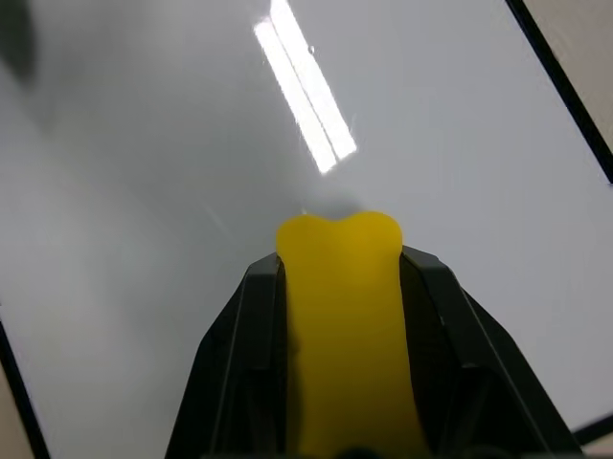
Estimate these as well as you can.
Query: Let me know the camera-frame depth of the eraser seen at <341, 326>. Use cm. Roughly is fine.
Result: The distance from the camera to the eraser seen at <341, 326> is 8 cm.
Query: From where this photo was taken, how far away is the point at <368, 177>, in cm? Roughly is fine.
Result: Measured from the camera, the point at <368, 177> is 12 cm away.
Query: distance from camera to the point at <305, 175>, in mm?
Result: The point at <305, 175> lies at roughly 124 mm from the camera.
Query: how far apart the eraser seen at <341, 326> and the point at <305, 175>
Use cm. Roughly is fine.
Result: Taking depth into account, the eraser seen at <341, 326> and the point at <305, 175> are 6 cm apart.
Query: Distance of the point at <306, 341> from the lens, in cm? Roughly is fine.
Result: Looking through the camera, the point at <306, 341> is about 8 cm away.
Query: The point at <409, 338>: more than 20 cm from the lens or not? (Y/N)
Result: N
